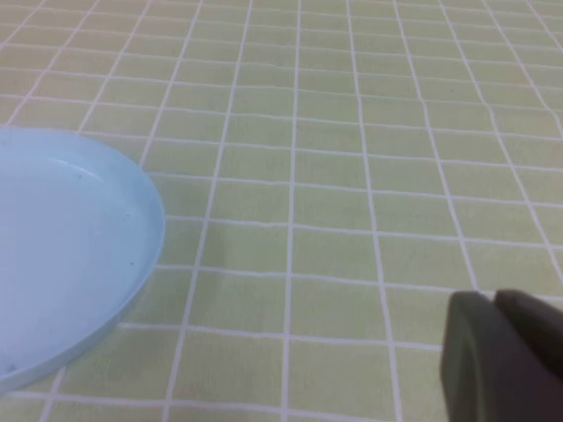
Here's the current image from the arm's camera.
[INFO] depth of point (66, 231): 33 cm.
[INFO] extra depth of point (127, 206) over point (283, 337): 6 cm.
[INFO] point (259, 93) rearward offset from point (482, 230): 10 cm.
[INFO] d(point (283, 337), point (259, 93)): 24 cm.
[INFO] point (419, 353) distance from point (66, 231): 20 cm.
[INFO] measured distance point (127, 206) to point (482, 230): 21 cm.
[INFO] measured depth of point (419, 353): 29 cm.
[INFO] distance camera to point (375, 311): 31 cm.
